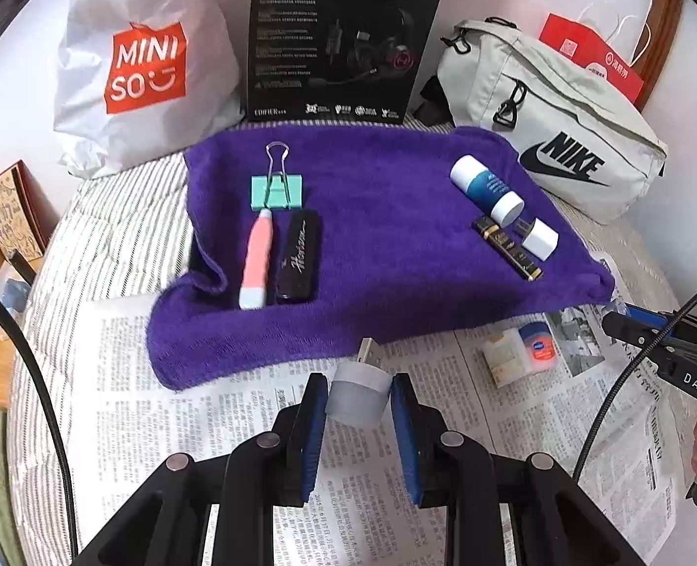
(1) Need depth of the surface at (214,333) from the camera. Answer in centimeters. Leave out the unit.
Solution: 14.1
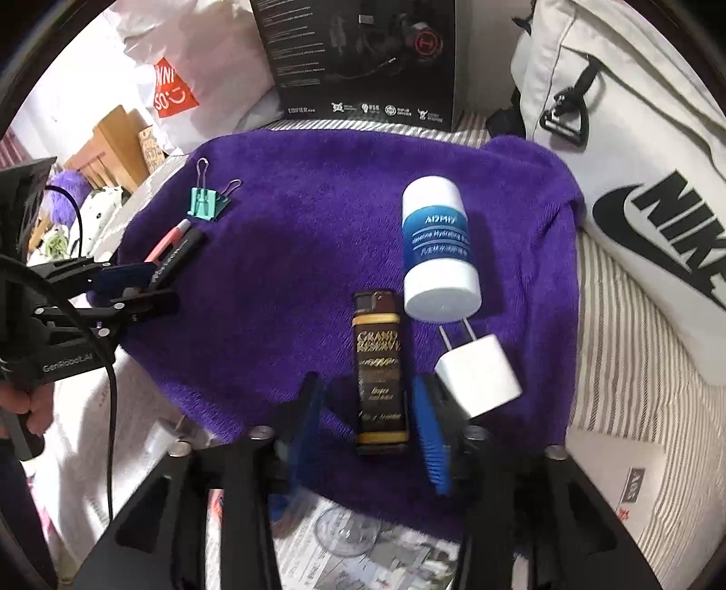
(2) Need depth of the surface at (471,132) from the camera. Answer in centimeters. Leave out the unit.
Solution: 23.8
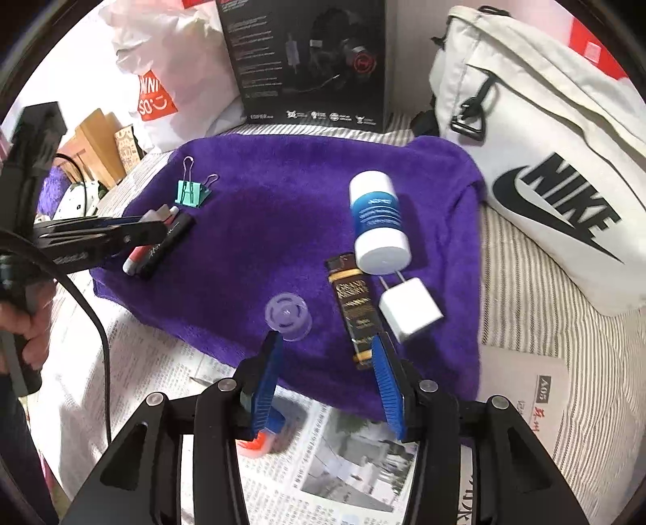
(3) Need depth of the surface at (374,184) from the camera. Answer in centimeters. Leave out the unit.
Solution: 17.3
